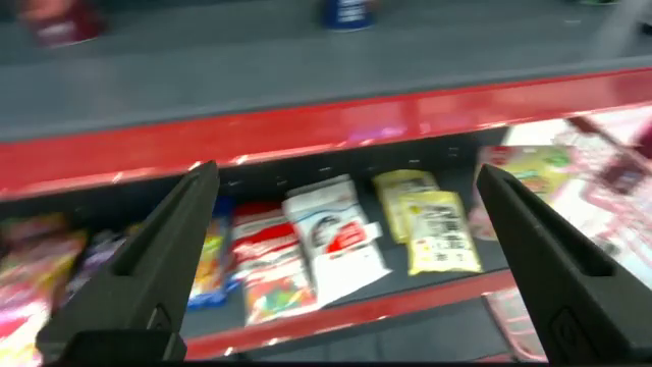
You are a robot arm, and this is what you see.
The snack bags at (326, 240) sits 63 cm from the camera.
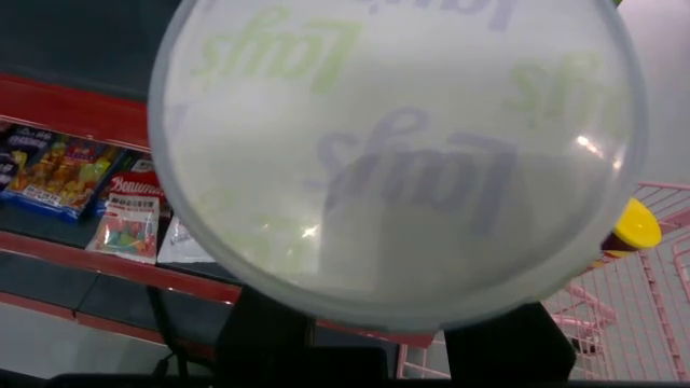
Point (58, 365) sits 96 cm from the camera.
